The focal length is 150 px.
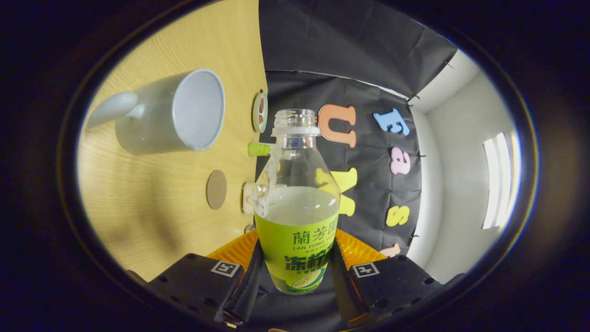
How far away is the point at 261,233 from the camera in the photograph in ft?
0.31

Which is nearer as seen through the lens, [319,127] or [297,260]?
[297,260]

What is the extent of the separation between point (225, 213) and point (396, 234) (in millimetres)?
1235

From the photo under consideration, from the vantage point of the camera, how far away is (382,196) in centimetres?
92.0

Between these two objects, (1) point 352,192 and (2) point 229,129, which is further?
(1) point 352,192

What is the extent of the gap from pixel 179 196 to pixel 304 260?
25.1 cm

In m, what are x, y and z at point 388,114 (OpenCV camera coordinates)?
(0.755, -0.532, 1.008)

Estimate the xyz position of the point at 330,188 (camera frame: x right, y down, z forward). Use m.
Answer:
(0.020, 0.015, 0.093)

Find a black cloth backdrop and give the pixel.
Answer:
(350, 41)

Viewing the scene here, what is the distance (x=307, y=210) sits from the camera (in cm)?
8.4

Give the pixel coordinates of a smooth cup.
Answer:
(170, 113)

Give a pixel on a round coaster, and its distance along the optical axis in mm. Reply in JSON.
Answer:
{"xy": [216, 190], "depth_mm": 369}

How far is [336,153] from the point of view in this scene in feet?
2.90

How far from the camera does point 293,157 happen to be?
0.312 feet

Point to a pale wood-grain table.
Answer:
(152, 207)

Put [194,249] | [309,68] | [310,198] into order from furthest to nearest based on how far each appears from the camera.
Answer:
[309,68] → [194,249] → [310,198]

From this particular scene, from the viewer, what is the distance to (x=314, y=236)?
8.5 cm

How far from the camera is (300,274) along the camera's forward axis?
3.63 inches

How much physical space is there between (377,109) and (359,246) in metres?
1.24

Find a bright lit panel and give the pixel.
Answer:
(495, 180)

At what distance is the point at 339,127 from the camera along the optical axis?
89.9cm

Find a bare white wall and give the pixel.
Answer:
[456, 184]

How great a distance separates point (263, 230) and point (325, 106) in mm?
961
